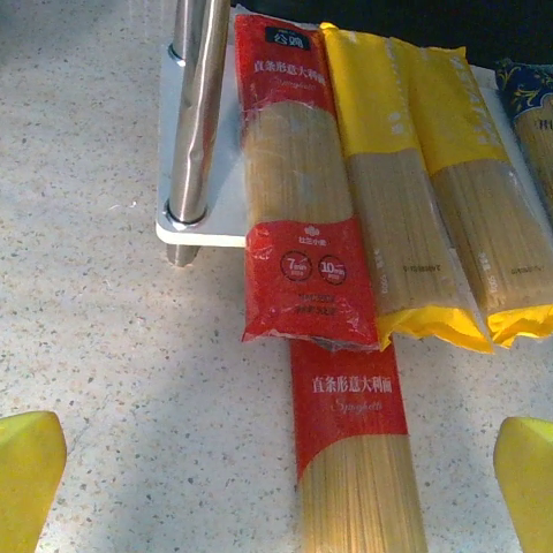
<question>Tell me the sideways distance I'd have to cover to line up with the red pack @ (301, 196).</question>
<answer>Measured sideways from the fingers, the position of the red pack @ (301, 196) is 0.014 metres to the right.</answer>
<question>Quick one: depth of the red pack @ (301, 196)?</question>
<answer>From the viewpoint of this photo, the red pack @ (301, 196) is 0.305 metres away.</answer>
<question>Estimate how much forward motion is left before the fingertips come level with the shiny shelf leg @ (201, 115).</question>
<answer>Along the gripper's pointing direction, the shiny shelf leg @ (201, 115) lies ahead of the fingertips by 0.167 metres.</answer>
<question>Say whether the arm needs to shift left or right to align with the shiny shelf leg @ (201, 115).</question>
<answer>The side of the gripper that the shiny shelf leg @ (201, 115) is on is the left.</answer>
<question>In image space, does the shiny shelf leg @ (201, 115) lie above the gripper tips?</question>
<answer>Yes.</answer>
